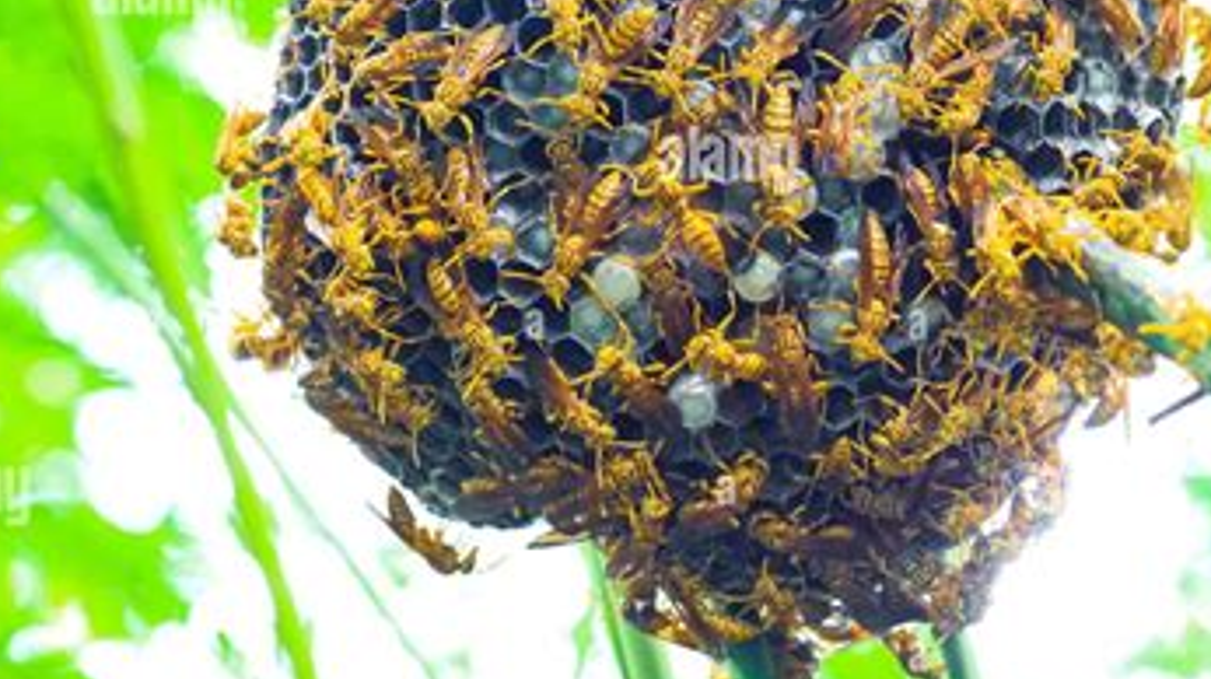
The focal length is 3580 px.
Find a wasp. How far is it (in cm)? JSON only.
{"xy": [873, 292], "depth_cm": 43.6}
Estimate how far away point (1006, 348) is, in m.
0.446
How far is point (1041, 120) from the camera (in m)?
0.450
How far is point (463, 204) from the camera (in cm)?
44.3
